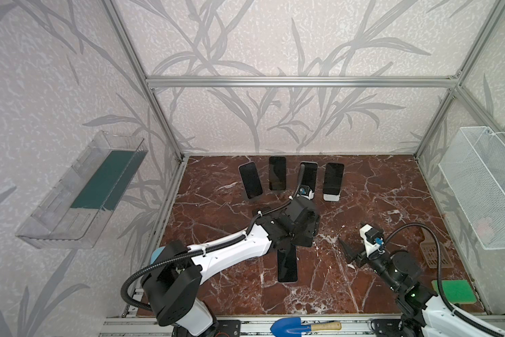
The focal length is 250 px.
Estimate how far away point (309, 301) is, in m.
0.819
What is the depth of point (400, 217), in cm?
102.6
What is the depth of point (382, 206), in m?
1.066
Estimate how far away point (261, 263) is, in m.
0.903
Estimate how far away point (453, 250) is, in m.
0.936
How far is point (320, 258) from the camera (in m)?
0.913
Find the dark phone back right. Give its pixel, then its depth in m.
(331, 187), 1.047 m
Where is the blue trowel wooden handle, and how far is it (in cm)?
(292, 329), 78.4 cm
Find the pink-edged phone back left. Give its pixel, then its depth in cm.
(248, 171), 99.1 cm
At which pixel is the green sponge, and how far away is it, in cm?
(460, 289), 82.6 cm
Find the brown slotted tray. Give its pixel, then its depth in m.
(444, 261), 0.899 m
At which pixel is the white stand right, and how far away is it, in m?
(327, 197), 1.075 m
